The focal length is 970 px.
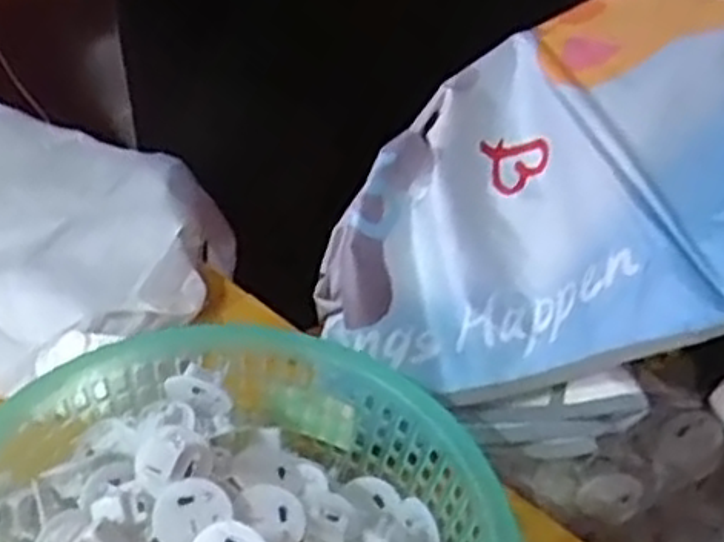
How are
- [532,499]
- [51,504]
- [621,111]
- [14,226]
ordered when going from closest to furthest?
[51,504] → [621,111] → [532,499] → [14,226]

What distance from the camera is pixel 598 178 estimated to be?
0.47 m

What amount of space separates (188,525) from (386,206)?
198 mm

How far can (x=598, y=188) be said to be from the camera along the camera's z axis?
47.1 centimetres

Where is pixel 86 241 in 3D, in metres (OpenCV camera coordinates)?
(-0.178, -0.019, 0.622)

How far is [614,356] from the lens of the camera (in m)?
0.44

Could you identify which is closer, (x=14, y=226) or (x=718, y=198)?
(x=718, y=198)

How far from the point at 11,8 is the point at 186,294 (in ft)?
1.11

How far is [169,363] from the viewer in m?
0.46

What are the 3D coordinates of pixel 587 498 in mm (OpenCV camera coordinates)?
(117, 118, 508)

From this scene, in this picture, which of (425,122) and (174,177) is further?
(174,177)

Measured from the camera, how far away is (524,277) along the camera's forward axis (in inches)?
19.08

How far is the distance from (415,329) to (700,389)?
5.72 inches

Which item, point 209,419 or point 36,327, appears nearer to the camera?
point 209,419

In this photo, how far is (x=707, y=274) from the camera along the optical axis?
427 millimetres

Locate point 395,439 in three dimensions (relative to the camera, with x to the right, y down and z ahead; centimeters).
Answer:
(1.6, 8.0, 45.9)

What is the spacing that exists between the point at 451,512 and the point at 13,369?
267 mm

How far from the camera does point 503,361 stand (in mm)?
478

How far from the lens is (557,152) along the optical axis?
0.50 meters

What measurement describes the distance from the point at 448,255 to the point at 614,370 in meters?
0.10

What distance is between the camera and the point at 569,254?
1.553 feet

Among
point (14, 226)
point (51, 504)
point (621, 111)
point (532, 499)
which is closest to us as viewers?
point (51, 504)

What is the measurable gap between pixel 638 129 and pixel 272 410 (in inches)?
8.77
